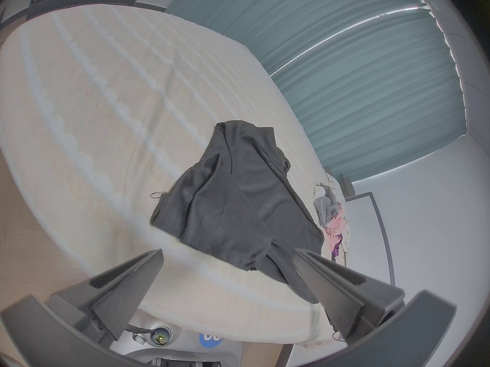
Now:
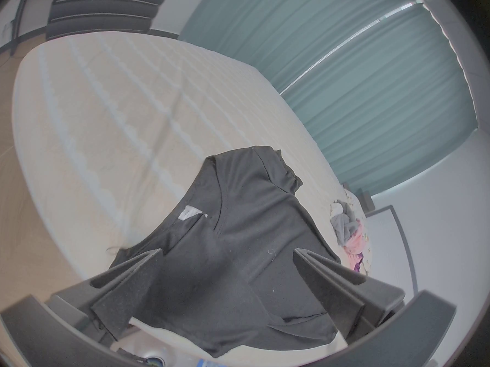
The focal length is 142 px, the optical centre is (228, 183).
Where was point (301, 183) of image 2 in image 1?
[290, 165]
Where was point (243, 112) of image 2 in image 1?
[235, 92]
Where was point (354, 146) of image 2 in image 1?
[339, 132]
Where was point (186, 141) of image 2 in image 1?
[180, 120]
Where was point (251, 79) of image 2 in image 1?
[242, 58]
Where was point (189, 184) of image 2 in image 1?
[186, 165]
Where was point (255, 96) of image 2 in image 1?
[245, 76]
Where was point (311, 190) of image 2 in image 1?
[296, 173]
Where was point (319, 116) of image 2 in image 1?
[306, 101]
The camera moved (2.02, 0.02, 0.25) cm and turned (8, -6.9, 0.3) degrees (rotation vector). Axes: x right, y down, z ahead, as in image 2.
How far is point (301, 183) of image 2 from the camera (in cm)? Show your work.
Same point in image 1: (290, 165)
Lens distortion: too large to triangulate
Depth by eye: about 39.7 cm
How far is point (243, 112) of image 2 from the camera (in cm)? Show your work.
Same point in image 1: (235, 92)
Lens distortion: too large to triangulate
Depth by eye: about 40.8 cm
